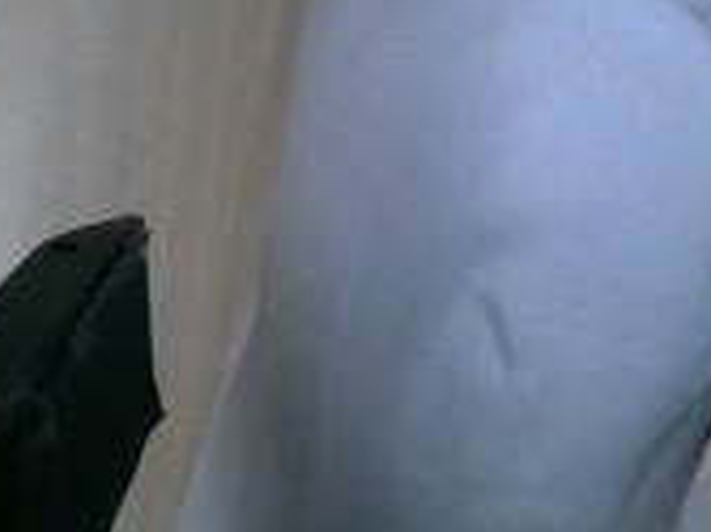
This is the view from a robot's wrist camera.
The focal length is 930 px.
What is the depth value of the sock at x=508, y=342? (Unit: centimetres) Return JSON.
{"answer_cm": 8.0}
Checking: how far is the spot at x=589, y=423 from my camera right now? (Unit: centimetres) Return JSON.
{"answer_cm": 8.1}
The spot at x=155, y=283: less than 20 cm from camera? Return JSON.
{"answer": true}
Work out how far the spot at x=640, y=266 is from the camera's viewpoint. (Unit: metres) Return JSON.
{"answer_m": 0.082}
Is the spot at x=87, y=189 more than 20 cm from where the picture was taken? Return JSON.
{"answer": false}
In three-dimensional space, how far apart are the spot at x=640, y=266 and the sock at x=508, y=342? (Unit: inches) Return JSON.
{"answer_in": 0.5}
